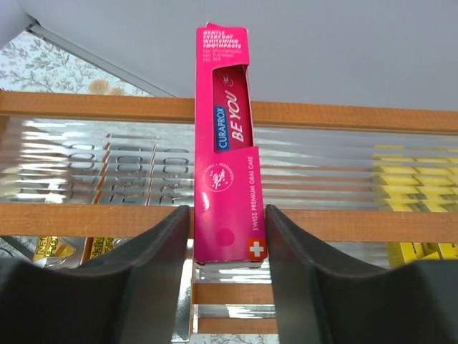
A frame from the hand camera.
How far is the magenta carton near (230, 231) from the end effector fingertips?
1.5cm

